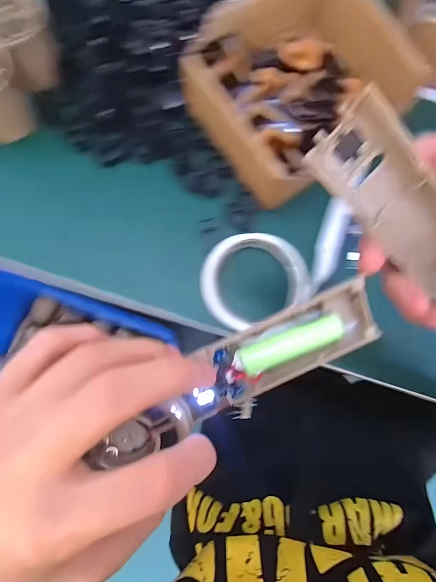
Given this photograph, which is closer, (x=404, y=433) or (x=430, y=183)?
(x=430, y=183)

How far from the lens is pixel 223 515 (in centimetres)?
33.7

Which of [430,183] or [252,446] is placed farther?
[252,446]

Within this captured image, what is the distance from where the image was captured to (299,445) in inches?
16.36

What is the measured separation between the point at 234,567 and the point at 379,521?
17.2 centimetres

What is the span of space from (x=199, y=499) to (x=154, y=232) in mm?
325

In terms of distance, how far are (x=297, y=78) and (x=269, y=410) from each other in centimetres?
39.1

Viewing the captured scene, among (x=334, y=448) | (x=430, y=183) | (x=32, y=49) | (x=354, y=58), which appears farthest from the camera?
(x=334, y=448)

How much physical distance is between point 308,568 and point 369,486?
18.0 cm

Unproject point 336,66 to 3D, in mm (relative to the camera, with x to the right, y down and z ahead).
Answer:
(118, -217, 346)

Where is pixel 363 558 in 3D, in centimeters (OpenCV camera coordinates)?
(10.9, 20.0, 21.1)

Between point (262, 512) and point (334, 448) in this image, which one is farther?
point (334, 448)

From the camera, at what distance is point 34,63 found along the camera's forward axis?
313 millimetres

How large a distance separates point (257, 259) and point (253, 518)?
0.978 ft

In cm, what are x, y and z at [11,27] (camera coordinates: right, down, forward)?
(-17.5, -22.0, 30.4)

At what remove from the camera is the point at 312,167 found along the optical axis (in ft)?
0.495

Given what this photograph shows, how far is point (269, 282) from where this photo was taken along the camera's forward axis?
14.66 inches

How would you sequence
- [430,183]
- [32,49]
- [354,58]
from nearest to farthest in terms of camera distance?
[430,183] < [32,49] < [354,58]

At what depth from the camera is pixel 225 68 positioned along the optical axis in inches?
12.40

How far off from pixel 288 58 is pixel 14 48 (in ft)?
0.789

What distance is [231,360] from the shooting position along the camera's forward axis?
152 millimetres

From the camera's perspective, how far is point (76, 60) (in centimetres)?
34.7

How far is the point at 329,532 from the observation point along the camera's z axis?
302 mm
